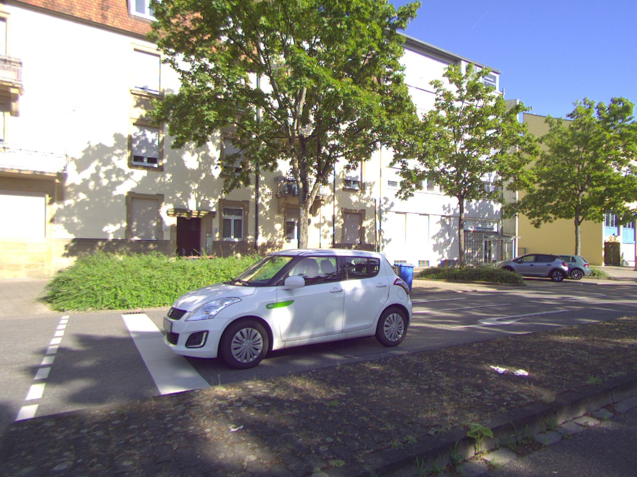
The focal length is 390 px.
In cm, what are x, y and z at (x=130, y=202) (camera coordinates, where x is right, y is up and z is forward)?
(-896, 166, 1883)

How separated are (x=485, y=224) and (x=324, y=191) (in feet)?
52.7

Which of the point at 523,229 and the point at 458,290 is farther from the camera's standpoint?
the point at 523,229

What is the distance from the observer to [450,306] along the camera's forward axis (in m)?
10.5

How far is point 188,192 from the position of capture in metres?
20.0

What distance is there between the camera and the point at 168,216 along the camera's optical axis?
64.0 feet

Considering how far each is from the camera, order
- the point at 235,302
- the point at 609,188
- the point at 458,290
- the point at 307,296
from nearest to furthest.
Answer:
the point at 235,302 → the point at 307,296 → the point at 458,290 → the point at 609,188

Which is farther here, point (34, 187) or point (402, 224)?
point (402, 224)

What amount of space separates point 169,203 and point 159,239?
1.78 meters

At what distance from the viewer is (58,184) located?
16.8m

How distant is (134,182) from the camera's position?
18.7 meters

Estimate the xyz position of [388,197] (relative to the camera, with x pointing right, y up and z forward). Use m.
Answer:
(4.76, 2.69, 26.79)

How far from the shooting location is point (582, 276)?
2378cm

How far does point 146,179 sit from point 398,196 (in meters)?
13.6

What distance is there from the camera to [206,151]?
20492mm

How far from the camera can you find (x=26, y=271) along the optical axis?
54.5 ft

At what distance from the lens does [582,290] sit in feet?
50.0

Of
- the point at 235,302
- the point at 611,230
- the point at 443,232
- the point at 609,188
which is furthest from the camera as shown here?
the point at 611,230

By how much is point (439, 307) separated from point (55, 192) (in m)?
16.3

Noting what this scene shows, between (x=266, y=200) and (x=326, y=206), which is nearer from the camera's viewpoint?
(x=266, y=200)

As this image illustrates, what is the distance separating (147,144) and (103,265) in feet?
31.2

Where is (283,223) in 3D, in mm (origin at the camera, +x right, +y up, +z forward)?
(-1999, 808, 22612)

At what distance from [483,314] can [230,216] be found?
50.1 ft
